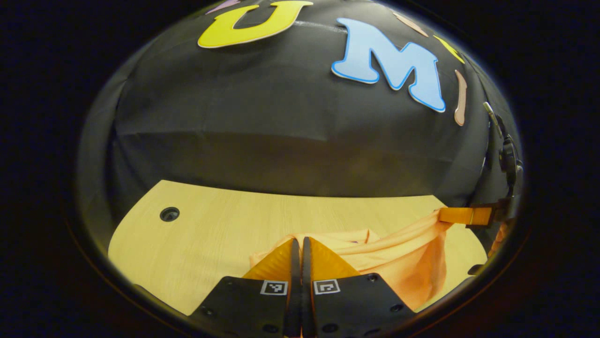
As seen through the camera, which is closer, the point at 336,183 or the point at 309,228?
the point at 309,228

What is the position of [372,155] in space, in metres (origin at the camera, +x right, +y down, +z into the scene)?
(0.211, -0.056, 0.393)

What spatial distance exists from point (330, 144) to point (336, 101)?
0.13m

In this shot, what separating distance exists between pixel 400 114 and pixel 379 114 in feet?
0.27

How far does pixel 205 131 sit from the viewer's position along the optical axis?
1.096 feet

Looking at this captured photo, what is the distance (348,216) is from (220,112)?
460mm

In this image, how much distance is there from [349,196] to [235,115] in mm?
429

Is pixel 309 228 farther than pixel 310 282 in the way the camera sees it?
Yes

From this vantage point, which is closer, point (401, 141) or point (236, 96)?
point (236, 96)

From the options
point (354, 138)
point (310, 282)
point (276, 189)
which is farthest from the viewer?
point (276, 189)

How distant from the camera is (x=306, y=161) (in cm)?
39.3

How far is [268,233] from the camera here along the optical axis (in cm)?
29.9

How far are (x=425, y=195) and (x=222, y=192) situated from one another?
818 mm

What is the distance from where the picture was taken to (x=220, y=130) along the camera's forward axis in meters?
0.34

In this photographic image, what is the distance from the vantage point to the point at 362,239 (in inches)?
11.54

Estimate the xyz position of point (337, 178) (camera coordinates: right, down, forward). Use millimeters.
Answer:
(111, 21, 422)

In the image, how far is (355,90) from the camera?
0.31 m

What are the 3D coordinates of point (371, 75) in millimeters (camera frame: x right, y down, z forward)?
(196, -297, 292)

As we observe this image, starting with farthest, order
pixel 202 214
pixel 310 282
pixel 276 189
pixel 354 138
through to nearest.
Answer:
pixel 276 189, pixel 354 138, pixel 202 214, pixel 310 282

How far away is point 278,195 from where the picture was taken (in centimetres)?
43.1

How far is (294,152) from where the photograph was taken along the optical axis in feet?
1.25

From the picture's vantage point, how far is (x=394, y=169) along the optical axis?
420 mm

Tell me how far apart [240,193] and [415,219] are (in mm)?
564
